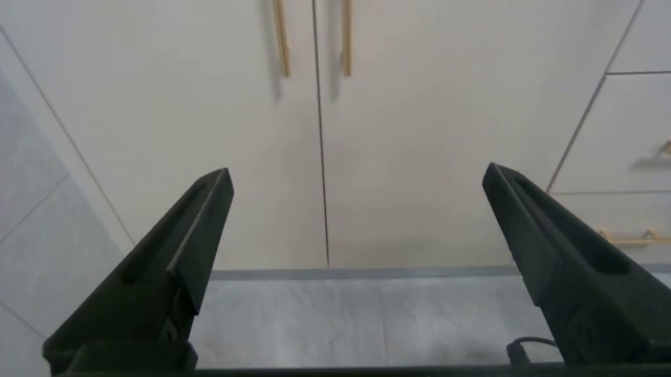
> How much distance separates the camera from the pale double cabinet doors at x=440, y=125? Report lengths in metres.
About 0.493 metres.
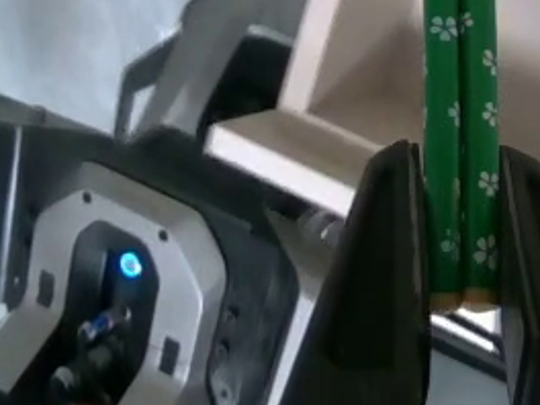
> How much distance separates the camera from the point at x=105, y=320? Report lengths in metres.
About 0.439 metres.
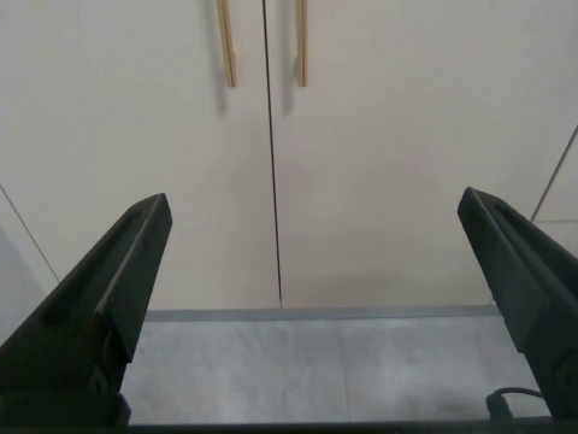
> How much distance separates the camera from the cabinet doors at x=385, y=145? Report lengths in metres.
About 0.495 metres.
